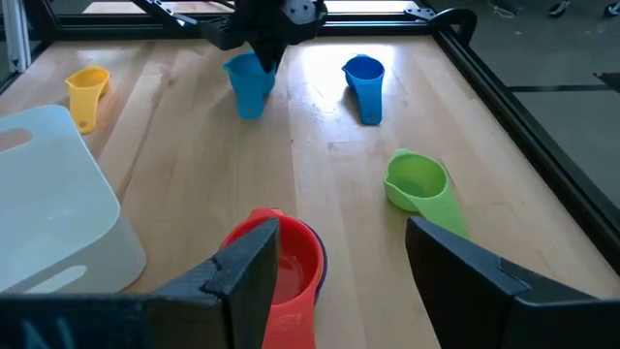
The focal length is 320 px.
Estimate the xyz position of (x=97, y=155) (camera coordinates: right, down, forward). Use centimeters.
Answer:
(-26.0, -2.5, 37.8)

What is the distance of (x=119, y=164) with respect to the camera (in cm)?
36.9

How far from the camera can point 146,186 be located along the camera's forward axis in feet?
1.141

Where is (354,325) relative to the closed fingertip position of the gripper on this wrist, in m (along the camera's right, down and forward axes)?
(0.024, 0.104, 0.148)

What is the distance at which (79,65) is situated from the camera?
1.684ft

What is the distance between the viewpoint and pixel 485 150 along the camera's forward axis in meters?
0.406

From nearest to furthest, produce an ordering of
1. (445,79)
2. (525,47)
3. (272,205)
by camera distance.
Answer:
(272,205), (445,79), (525,47)

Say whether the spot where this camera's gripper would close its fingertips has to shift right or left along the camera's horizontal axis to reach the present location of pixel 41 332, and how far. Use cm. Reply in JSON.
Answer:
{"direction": "left", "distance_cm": 4.1}

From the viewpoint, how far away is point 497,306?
0.061 m

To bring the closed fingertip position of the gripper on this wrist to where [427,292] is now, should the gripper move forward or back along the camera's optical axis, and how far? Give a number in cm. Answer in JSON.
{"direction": "back", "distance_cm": 2.0}

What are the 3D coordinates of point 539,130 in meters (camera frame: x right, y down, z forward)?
(0.303, -0.060, 0.414)

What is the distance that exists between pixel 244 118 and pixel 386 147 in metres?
0.195

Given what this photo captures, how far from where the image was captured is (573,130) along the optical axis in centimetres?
178.7

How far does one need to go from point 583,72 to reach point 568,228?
2.657 m

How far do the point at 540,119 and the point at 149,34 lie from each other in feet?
6.833

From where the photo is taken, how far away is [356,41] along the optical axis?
1.976 ft

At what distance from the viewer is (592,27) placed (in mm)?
2740

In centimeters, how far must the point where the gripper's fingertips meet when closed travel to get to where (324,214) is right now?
22.2

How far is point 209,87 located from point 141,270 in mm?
300

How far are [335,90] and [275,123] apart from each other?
122mm

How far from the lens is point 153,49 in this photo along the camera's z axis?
555 millimetres

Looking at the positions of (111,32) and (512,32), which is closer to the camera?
(111,32)

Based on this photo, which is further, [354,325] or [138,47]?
[138,47]

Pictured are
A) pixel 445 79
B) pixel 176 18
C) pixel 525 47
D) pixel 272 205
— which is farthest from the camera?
pixel 525 47

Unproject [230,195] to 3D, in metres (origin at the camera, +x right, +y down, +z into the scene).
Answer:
(-0.089, 0.021, 0.343)

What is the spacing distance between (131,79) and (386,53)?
434 millimetres

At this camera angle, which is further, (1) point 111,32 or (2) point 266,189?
(1) point 111,32
